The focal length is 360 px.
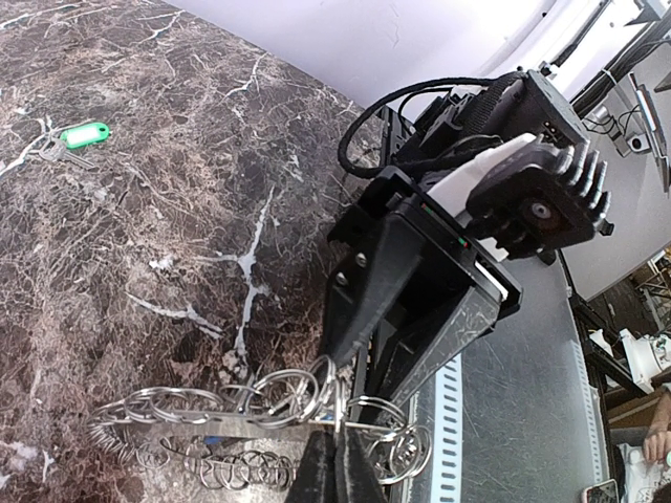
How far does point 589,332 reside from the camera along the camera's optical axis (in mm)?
611

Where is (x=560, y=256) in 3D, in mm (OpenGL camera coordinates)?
(569, -7, -751)

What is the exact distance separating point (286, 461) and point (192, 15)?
0.650 metres

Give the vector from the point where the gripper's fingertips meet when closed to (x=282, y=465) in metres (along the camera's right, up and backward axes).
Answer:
(-0.031, -0.084, -0.112)

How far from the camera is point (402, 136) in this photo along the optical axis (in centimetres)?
58.2

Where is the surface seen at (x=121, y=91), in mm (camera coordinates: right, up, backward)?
(-218, 171, -312)

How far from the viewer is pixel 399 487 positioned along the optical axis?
0.233 m

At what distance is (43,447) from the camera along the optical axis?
135 mm

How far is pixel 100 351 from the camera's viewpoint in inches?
7.30

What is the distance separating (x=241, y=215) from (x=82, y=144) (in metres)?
0.161

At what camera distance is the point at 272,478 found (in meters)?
0.197

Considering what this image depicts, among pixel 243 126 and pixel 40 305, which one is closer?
pixel 40 305

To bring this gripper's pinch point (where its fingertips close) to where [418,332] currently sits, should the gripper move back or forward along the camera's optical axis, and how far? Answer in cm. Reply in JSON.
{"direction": "forward", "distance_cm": 6.3}

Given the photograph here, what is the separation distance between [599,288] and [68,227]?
1.560 meters

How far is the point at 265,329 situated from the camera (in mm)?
260

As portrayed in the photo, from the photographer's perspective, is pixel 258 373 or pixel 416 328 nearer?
pixel 416 328

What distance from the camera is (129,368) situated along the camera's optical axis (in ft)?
0.626

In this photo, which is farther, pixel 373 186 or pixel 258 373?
pixel 258 373

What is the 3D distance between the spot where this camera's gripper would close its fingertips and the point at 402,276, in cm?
7.6

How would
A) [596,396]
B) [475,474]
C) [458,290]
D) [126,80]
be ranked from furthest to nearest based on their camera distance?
[596,396] → [126,80] → [475,474] → [458,290]

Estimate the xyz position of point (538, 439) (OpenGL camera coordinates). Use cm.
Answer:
(25.5, -22.5, -34.2)

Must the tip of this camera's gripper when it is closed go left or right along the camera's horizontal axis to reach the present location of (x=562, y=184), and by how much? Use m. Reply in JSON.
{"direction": "right", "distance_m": 0.073}

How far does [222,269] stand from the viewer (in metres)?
0.268

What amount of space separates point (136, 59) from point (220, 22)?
28.1cm

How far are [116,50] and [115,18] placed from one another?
0.108m

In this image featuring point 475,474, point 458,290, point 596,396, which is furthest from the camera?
point 596,396

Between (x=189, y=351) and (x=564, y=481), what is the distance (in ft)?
1.539
